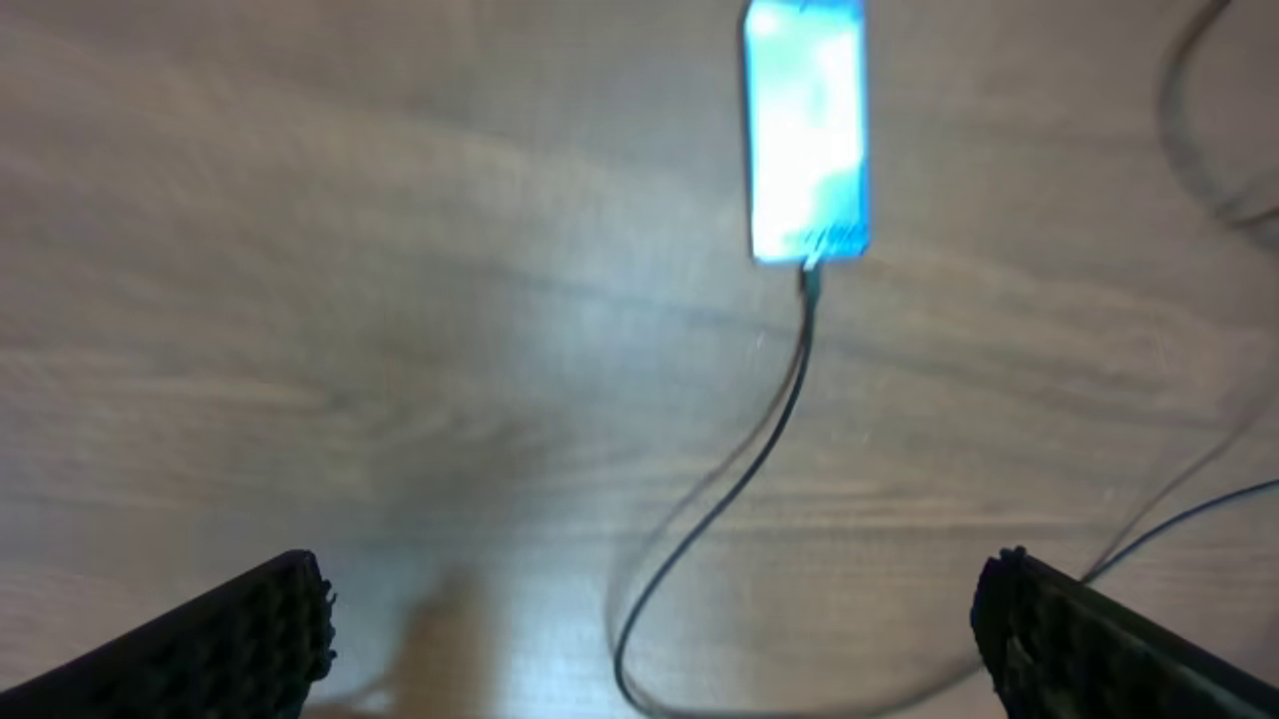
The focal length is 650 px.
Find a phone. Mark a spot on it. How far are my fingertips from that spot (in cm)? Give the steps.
Where the fingertips would meet: at (634, 590), depth ≈ 9.5 cm
Phone: at (802, 32), depth ≈ 39.6 cm
Ahead = object depth - fingertip depth = 39.6 - 9.5 = 30.1 cm
Right of the fingertips ≈ 10.0 cm
Down from the fingertips ≈ -23.5 cm
Distance = √(ahead² + right² + down²) = √(30.1² + 10.0² + (-23.5)²) = 39.5 cm
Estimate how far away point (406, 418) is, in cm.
37.8
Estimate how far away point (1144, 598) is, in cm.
47.2
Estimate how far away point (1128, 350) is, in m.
0.458
